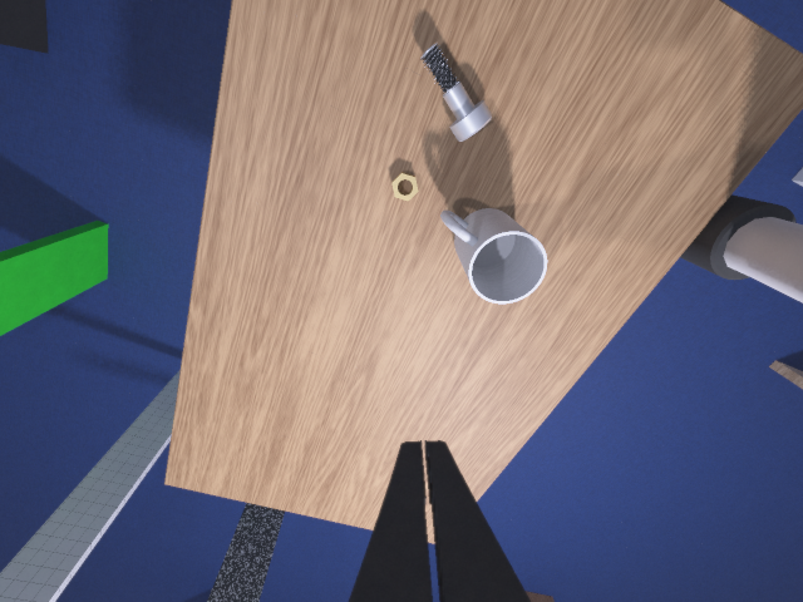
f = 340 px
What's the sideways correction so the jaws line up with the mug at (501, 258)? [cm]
right 11.7
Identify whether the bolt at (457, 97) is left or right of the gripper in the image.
right
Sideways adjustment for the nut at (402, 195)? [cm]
left 0.2
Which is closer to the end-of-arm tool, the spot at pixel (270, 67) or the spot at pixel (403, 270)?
spot at pixel (403, 270)
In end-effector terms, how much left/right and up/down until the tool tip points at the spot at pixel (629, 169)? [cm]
right 24.4, then up 4.7
